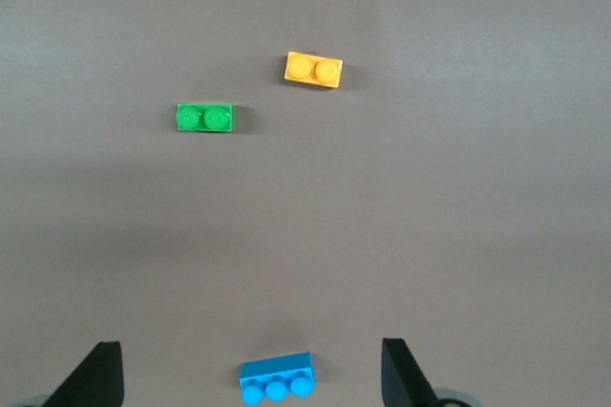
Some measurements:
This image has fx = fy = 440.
To fit around the blue brick at (x=275, y=378), the fingers should spread 2.1 inches.
The straight-line distance between the blue brick at (x=275, y=378) and the yellow block at (x=312, y=70) is 15.1 inches.
Taking its longest dimension, the blue brick at (x=275, y=378) measures about 3.8 inches.
Seen from the camera, the blue brick at (x=275, y=378) lies at a depth of 21.9 inches.
